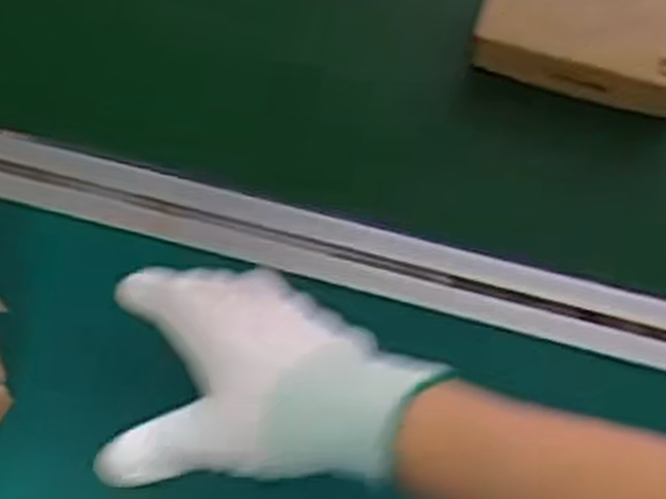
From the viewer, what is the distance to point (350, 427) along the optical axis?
41.4 centimetres

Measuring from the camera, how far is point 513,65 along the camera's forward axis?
0.682 meters

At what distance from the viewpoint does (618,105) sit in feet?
2.229

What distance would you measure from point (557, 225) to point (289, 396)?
1.218 feet

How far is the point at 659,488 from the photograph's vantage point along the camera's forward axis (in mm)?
358

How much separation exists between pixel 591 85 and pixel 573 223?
0.110 metres

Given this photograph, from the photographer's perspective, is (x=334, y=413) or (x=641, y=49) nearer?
(x=334, y=413)

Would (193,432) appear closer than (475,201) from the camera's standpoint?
Yes

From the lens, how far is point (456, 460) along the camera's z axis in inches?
15.65

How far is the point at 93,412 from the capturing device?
1.825 feet

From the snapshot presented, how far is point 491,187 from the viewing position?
2.475 feet

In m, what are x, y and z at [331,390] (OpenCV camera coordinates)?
(0.000, 0.055, 0.420)

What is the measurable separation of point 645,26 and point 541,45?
0.067m

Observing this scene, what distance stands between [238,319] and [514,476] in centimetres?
14.0

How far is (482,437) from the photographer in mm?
400

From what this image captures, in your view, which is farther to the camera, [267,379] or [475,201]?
[475,201]

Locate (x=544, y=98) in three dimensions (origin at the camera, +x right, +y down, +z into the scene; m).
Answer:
(0.139, -0.099, 0.705)

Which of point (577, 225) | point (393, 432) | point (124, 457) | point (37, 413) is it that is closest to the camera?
point (393, 432)

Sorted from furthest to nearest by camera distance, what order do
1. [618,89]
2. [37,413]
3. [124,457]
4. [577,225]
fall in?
[577,225], [618,89], [37,413], [124,457]

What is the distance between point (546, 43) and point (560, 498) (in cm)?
37.4

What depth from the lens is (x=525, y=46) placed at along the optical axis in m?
0.676

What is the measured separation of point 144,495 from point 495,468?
0.222 meters

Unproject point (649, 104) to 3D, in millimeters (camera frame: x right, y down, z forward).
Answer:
(196, -90, 665)
